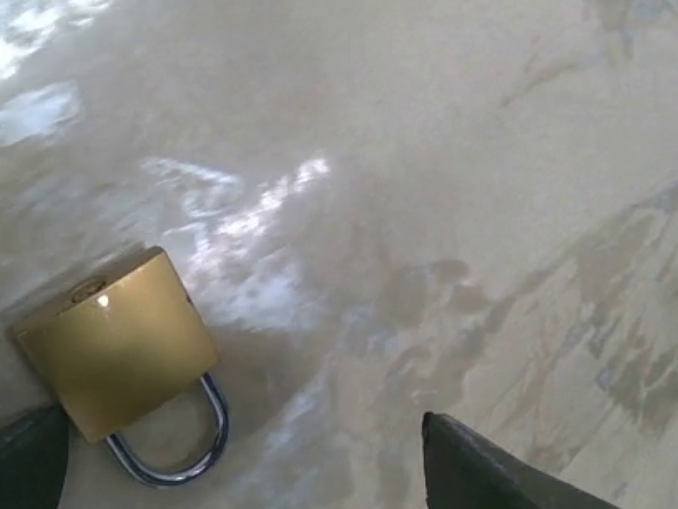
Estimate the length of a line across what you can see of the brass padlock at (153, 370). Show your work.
Real size ≈ 3.6 cm
Endpoints: (74, 420), (210, 336)
Size in pixels = √((210 - 74)² + (420 - 336)²) = 160 px
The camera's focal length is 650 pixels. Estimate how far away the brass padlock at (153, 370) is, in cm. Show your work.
Distance = focal length × real size / size in pixels = 650 × 3.6 / 160 = 14.6 cm
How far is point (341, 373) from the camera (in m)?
0.186
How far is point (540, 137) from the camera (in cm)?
20.2
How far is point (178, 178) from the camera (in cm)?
15.3
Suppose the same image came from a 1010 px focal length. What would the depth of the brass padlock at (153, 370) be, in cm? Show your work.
Distance = focal length × real size / size in pixels = 1010 × 3.6 / 160 = 22.7 cm
